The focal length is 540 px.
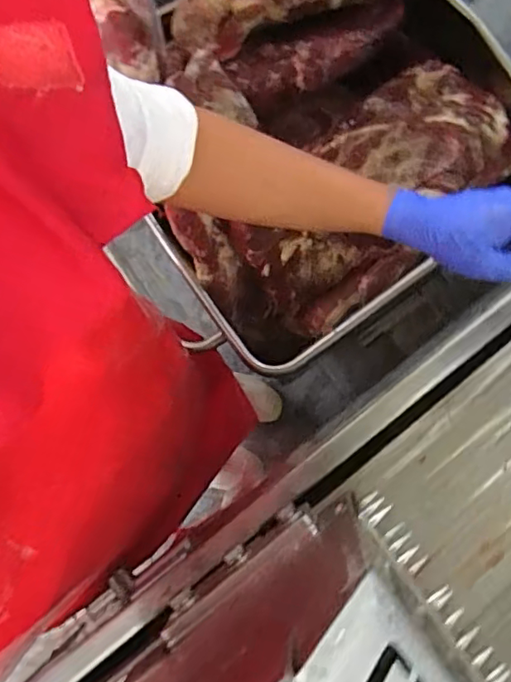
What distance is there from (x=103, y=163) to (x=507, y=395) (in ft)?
1.487

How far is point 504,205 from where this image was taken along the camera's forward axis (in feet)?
1.348

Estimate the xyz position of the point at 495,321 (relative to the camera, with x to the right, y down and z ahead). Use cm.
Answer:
(25.1, -2.3, 53.7)

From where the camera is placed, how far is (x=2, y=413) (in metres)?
0.232

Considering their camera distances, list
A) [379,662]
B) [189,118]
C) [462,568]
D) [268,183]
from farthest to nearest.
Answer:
[462,568] > [268,183] > [189,118] > [379,662]

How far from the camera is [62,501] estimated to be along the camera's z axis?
1.072 feet

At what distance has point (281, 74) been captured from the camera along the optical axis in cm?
76.8

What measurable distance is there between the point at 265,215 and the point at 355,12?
0.550 meters

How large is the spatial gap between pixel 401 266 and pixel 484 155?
23.2cm

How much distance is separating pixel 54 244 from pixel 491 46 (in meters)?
0.842

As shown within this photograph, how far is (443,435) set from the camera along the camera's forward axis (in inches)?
21.24

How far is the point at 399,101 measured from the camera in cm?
87.5

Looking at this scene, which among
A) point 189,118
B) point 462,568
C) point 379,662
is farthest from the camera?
point 462,568

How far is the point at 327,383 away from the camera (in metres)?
1.413

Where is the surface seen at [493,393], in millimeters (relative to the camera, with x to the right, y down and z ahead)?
(243, 49, 535)

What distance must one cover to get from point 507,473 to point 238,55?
25.21 inches

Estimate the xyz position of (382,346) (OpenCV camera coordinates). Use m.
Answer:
(0.330, 0.004, 1.357)

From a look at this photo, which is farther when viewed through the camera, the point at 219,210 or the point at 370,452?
the point at 370,452

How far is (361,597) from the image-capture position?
295 millimetres

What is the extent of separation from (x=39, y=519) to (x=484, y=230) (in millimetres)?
352

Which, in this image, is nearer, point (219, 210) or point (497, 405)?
point (219, 210)

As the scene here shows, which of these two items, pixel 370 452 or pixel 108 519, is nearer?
pixel 108 519

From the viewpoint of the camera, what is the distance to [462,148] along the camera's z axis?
0.813 meters
